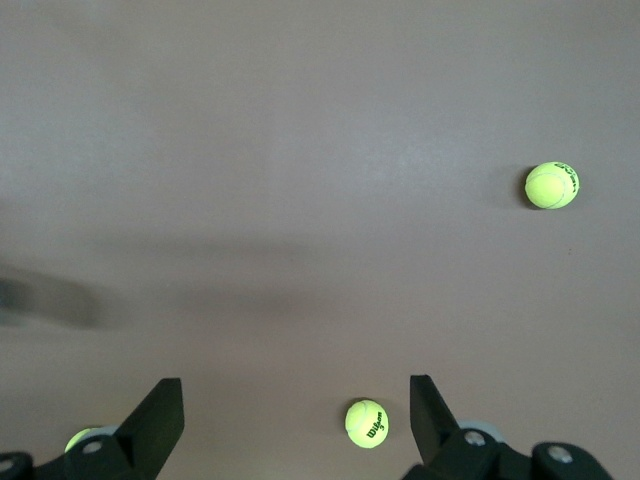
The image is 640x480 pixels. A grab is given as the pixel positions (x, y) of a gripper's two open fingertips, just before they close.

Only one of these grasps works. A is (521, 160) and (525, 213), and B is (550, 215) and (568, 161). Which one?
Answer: B

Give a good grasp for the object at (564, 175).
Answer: [[547, 215], [550, 155]]

